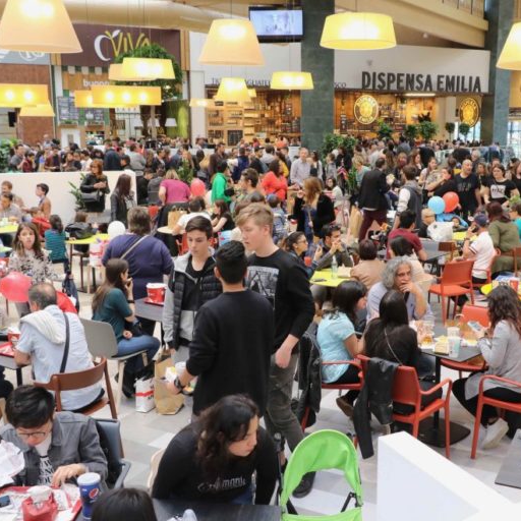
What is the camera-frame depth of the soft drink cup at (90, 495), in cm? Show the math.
Edge pixels: (82, 474), (90, 518)
Actual size across the view ≈ 18.1 cm
Size in pixels = √((90 − 82)² + (518 − 474)²) = 45 px
Focal length ≈ 700 px
Depth = focal length × actual size ÷ size in pixels = 700 × 18.1 ÷ 45 = 281.6 cm
